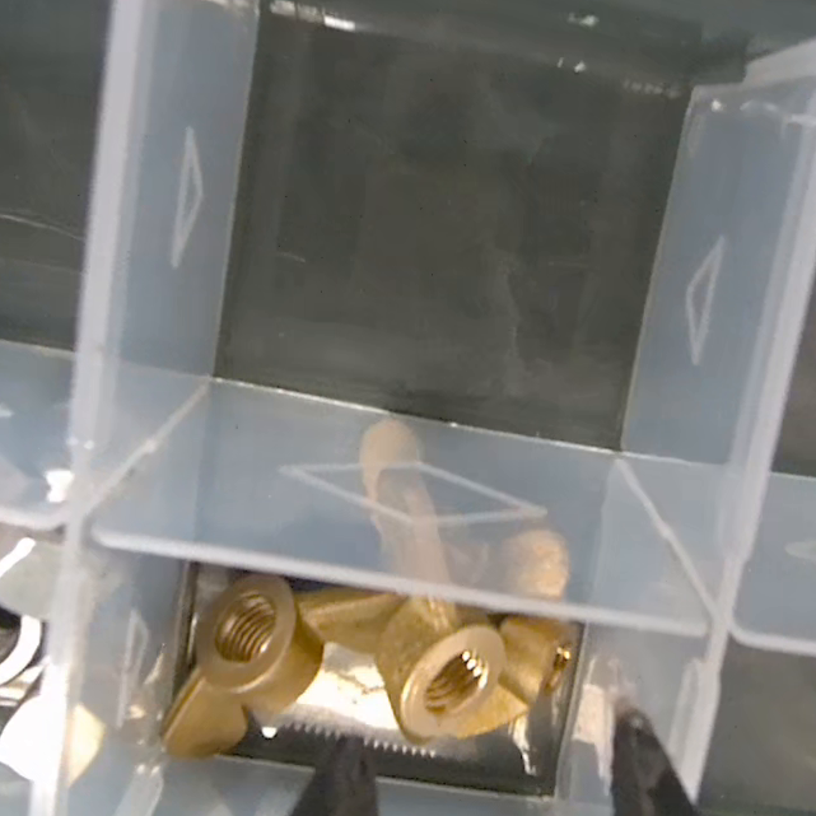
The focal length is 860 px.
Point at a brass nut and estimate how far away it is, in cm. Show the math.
Location: (257, 648)
Opposite edges: (213, 603), (310, 685)
Apparent size = √((310 − 213)² + (685 − 603)²) = 127 px
Real size ≈ 2.1 cm
Distance from the camera = focal length × real size / apparent size = 860 × 2.1 / 127 = 14.2 cm
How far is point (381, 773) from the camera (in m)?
0.16
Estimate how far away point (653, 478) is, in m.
0.13
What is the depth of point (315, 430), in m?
0.14
